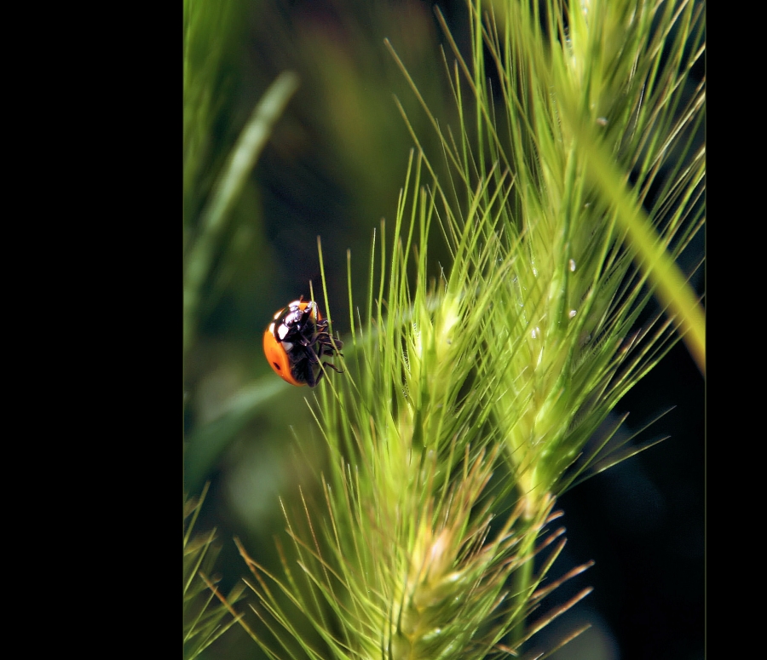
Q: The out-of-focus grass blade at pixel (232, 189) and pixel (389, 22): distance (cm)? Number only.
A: 2
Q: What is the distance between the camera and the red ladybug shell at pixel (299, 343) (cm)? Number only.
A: 7
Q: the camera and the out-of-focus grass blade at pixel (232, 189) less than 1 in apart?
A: no
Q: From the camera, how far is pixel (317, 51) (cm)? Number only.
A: 7
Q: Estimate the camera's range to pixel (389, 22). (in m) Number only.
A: 0.07
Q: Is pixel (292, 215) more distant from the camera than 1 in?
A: yes
